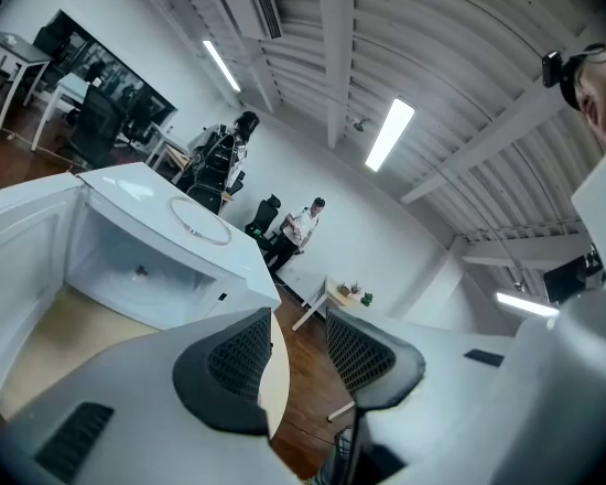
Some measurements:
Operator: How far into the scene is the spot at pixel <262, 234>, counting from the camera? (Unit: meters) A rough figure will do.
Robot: The depth is 2.97 meters.
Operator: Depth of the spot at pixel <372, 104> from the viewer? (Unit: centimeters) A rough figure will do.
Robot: Looks like 172 centimeters.
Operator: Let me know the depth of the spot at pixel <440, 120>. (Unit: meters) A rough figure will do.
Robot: Somewhere near 1.25 meters.
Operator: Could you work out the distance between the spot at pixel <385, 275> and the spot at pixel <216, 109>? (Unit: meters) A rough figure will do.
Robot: My estimate is 5.44 meters.
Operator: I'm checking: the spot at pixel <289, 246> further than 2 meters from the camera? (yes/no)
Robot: Yes
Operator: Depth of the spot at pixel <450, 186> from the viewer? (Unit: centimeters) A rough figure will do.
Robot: Somewhere near 192 centimeters.
